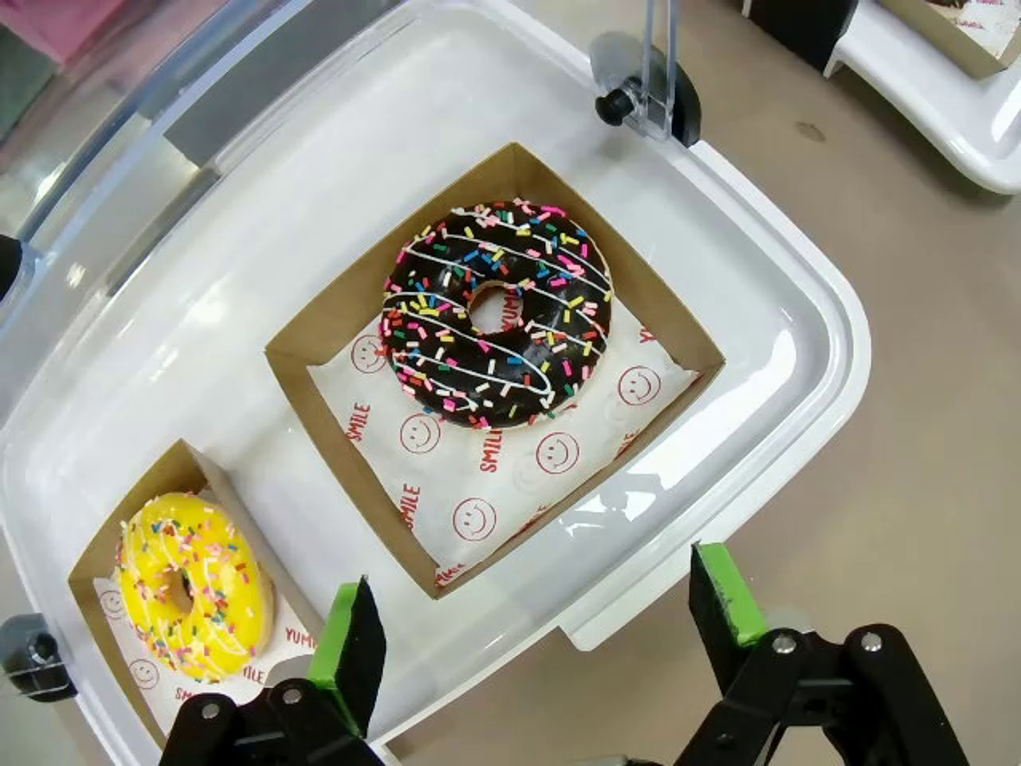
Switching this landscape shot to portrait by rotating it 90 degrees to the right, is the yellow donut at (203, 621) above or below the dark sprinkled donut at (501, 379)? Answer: above
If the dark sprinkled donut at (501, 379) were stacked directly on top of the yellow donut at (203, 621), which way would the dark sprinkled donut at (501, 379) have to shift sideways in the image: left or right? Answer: left
